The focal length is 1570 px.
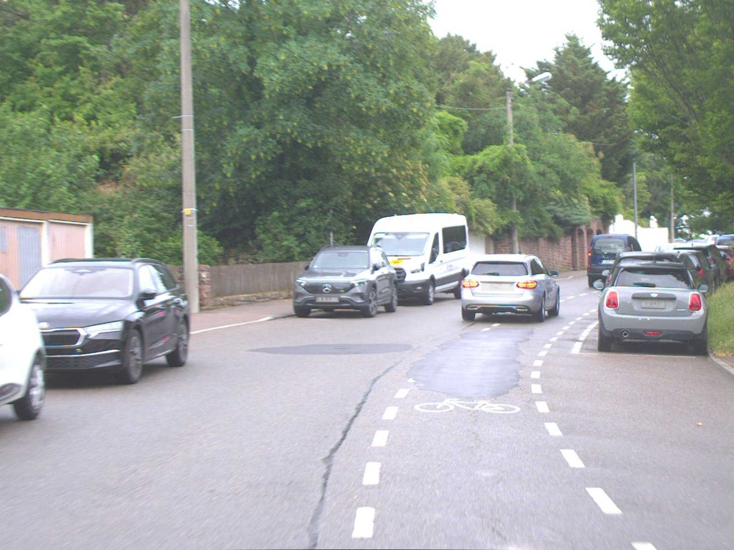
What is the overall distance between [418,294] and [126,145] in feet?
59.6

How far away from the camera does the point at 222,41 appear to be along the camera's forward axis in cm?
4721

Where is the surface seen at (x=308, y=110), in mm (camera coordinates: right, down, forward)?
(-1764, -4904, 46972)

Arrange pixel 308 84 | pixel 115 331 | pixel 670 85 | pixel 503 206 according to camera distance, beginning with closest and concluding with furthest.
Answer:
pixel 115 331 → pixel 670 85 → pixel 308 84 → pixel 503 206

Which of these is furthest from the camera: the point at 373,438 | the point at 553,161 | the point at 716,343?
the point at 553,161

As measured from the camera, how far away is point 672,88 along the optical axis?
27.2m

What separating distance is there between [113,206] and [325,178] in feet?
23.2

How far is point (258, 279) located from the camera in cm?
4215

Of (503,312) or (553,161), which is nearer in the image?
(503,312)

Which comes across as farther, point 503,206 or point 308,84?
point 503,206

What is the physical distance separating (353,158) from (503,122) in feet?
102

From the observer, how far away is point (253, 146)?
46.5 metres

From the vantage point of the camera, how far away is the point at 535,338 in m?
30.9

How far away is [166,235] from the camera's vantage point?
47900 millimetres

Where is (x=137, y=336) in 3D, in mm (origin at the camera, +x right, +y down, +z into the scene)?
(-2675, 713, 18325)

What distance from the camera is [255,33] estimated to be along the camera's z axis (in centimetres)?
4925

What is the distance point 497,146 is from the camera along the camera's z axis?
7679cm

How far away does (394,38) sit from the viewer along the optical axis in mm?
47320

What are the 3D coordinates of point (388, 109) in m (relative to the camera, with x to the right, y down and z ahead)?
(0.62, -4.84, 46.32)

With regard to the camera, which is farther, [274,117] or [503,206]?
[503,206]

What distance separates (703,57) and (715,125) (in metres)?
1.21

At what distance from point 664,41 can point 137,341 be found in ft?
36.8

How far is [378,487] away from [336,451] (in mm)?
1997
